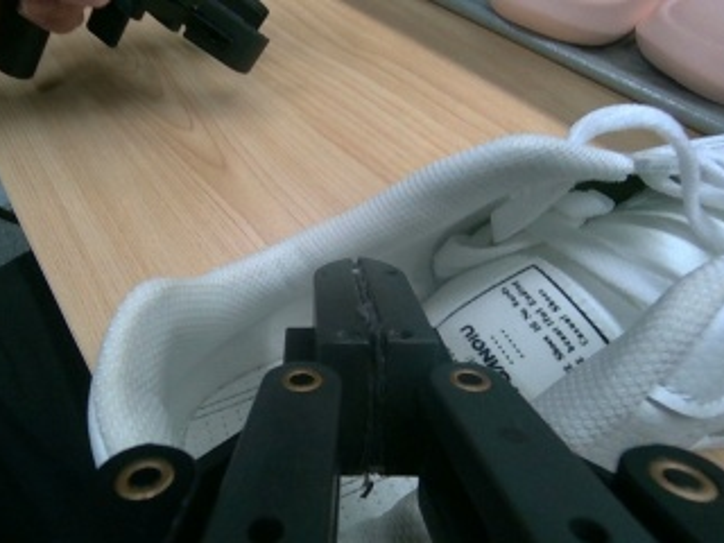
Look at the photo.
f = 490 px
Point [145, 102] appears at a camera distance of 28.0 cm.
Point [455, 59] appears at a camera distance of 30.5 cm.
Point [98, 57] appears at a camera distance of 31.0 cm.
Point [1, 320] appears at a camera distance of 27.4 cm.
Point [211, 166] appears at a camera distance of 24.9 cm.
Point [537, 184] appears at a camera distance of 12.0 cm.
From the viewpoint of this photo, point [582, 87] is 28.9 cm away.
